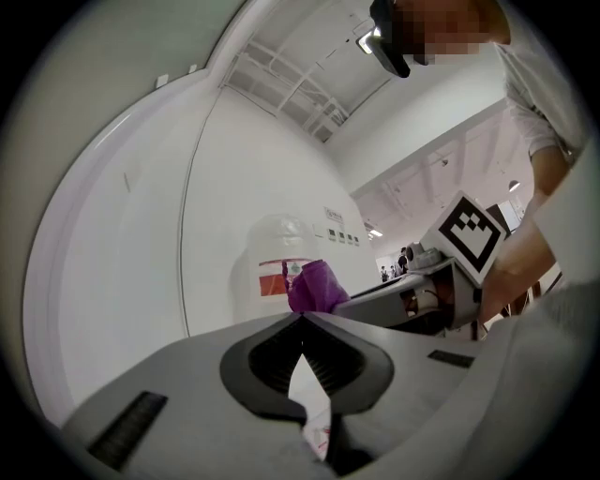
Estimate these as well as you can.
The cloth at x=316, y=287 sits 149 mm from the camera.
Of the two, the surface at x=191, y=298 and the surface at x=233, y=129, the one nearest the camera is the surface at x=191, y=298.
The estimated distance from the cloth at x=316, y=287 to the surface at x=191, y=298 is 472 mm.
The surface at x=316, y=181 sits 1304 mm from the camera.
